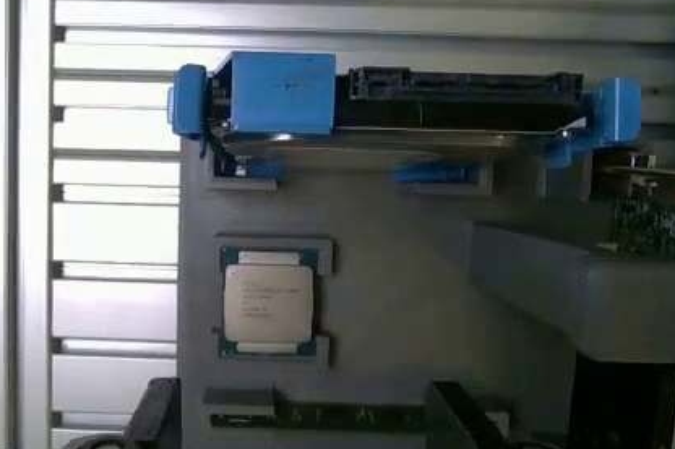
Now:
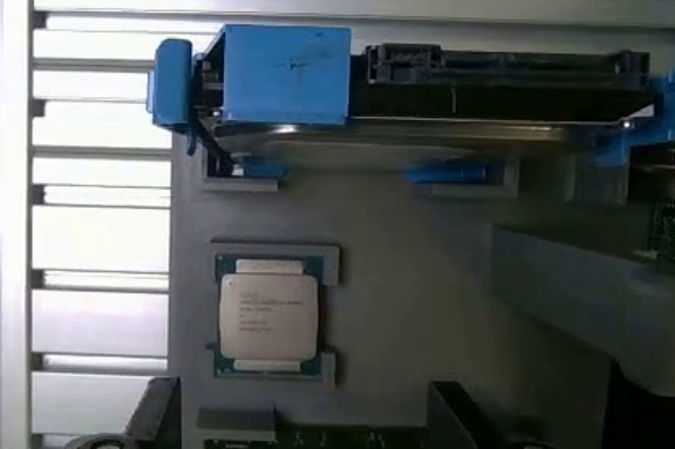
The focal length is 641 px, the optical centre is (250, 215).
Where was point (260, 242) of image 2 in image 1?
[261, 236]
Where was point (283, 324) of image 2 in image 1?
[281, 310]
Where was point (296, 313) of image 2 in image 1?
[293, 300]
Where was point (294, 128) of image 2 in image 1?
[289, 137]
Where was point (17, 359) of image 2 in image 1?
[38, 344]
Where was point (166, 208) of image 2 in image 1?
[175, 205]
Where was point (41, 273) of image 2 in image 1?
[61, 264]
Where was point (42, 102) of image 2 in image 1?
[62, 109]
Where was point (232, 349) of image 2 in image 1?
[236, 333]
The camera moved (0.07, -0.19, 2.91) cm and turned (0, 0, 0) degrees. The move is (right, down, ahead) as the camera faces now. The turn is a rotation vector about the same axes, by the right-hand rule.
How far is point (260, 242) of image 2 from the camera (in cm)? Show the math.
Same point in image 1: (261, 236)
Lens distortion: small
Corrected for the turn = (261, 236) rotated by (0, 0, 0) degrees = (261, 236)
Shift in y = 236 - 242 = -6 px, too small to triangulate
Depth by eye: about 28.6 cm
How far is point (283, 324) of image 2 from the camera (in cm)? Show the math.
Same point in image 1: (281, 310)
Lens distortion: small
Corrected for the turn = (281, 310) rotated by (0, 0, 0) degrees = (281, 310)
Shift in y = 310 - 324 = -14 px
Pixels from centre = 310 - 215 = 95 px
Depth = (focal length * move down - pixels from centre * move ahead) / shift = (641 * (-0.19) - 95 * 2.91) / (-14) = (-121.79 - 276.45) / (-14) = -398.24 / (-14) = 28.4 cm
